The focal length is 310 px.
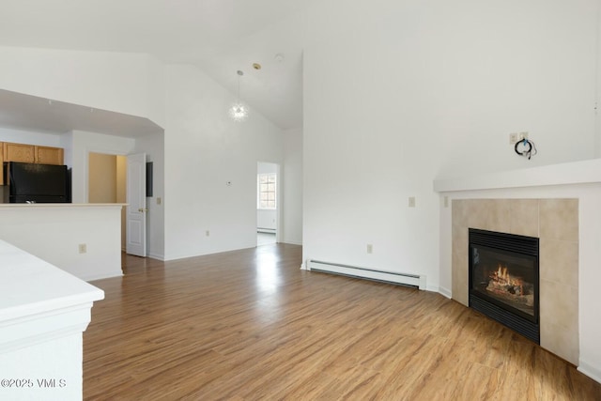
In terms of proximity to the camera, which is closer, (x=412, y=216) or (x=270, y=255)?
(x=412, y=216)

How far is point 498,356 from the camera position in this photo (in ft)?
7.64

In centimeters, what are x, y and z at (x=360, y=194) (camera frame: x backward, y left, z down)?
(-462, -88, -8)

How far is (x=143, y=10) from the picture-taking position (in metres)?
3.61

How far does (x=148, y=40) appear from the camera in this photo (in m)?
4.54

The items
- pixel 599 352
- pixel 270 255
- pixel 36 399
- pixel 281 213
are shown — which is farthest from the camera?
pixel 281 213

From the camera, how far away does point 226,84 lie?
266 inches

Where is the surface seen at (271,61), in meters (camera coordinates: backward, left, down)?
(-5.62, 0.51, -2.49)

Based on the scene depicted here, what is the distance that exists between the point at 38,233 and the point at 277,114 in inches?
201

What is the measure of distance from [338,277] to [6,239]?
432 centimetres

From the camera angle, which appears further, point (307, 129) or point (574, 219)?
point (307, 129)

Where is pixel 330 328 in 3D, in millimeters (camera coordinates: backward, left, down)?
(-2826, -267, 1152)

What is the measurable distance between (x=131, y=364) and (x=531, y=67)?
4.63 meters

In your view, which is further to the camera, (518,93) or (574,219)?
(518,93)

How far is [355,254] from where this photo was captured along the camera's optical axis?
4.69 metres

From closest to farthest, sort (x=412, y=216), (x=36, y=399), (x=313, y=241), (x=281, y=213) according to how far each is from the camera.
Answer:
(x=36, y=399) → (x=412, y=216) → (x=313, y=241) → (x=281, y=213)

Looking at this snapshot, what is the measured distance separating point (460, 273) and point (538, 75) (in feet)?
7.46

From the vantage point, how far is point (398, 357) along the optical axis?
2311 mm

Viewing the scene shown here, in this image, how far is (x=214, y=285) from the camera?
13.9 ft

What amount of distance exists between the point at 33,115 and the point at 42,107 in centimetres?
69

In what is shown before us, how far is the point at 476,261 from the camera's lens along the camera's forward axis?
3264 mm

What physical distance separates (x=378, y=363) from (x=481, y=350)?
2.82 ft

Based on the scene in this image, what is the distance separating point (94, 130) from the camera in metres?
6.00
